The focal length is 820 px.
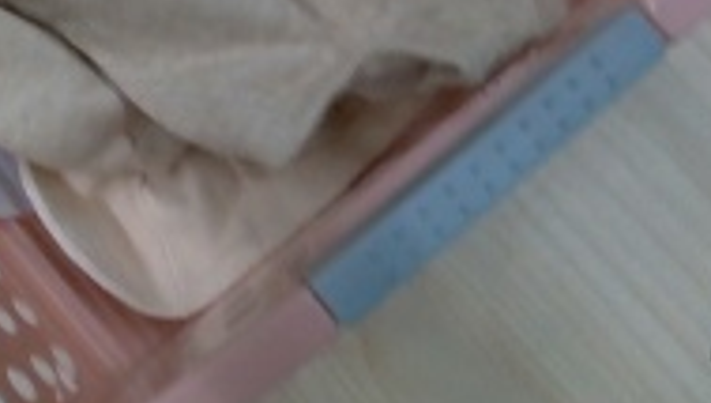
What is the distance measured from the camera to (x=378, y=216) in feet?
0.504

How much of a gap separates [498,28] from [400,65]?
0.027 metres

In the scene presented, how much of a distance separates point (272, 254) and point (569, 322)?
0.086m

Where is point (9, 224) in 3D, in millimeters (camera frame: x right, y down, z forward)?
(-93, 6, 212)

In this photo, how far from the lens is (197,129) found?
0.198 metres

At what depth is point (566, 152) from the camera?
239 millimetres

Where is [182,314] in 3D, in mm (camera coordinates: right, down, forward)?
(-45, 29, 208)

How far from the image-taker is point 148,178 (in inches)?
8.44

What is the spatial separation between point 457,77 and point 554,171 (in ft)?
0.155

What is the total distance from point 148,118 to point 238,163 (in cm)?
2.9

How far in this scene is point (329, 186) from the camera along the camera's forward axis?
220mm

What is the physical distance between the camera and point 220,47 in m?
0.201

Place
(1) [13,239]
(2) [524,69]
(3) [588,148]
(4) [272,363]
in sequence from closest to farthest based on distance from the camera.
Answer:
(4) [272,363]
(2) [524,69]
(1) [13,239]
(3) [588,148]

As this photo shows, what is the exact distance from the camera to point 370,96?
215mm

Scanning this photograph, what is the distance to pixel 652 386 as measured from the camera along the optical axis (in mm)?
238

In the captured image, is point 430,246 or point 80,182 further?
point 80,182

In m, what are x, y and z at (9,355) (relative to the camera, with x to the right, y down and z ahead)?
(-0.075, 0.033, 0.170)

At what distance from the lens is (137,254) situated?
21.2 centimetres

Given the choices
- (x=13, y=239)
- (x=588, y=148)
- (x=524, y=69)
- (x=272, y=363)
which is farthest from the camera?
(x=588, y=148)

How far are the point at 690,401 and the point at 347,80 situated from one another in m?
0.131

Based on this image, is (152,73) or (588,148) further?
(588,148)

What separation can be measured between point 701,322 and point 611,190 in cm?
4.4

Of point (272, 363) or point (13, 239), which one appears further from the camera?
point (13, 239)
